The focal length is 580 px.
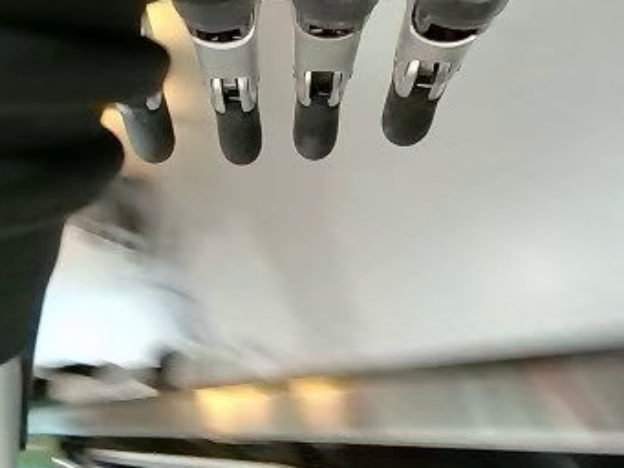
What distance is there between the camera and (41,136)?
6.7 centimetres

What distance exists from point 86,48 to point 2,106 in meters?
0.01

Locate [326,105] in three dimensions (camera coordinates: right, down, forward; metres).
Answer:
(0.004, -0.038, 0.184)

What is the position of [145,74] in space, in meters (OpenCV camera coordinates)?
(-0.020, -0.019, 0.071)

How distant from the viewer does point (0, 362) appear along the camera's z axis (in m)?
0.11

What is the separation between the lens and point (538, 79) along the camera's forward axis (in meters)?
0.33

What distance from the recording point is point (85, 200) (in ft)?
0.25

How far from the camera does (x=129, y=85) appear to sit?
2.71 inches

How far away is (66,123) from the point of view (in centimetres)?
6.7

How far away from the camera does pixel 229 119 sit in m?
0.18

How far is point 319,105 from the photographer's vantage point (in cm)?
18.4

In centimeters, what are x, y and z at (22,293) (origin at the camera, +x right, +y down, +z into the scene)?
(-4.8, 1.0, 9.0)

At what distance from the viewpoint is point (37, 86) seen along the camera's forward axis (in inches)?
2.33
